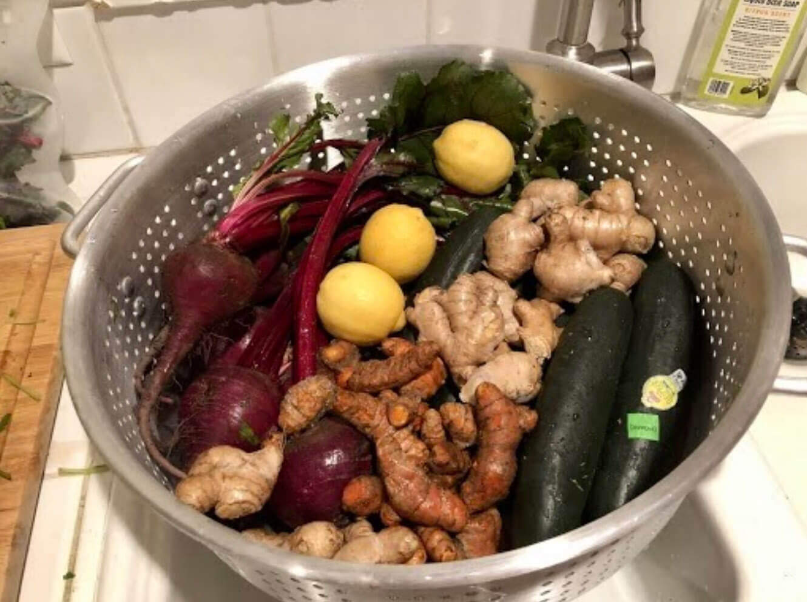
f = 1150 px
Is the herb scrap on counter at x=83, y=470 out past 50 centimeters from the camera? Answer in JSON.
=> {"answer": true}
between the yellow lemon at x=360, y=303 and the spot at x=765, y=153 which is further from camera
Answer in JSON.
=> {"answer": "spot at x=765, y=153"}
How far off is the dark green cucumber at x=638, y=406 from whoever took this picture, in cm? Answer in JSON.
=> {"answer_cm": 75.3}
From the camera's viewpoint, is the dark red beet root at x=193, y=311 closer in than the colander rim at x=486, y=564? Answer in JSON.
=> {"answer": false}
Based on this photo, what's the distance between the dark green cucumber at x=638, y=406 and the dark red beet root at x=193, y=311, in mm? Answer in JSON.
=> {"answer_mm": 306}
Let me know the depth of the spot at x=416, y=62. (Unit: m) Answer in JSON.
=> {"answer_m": 0.842}
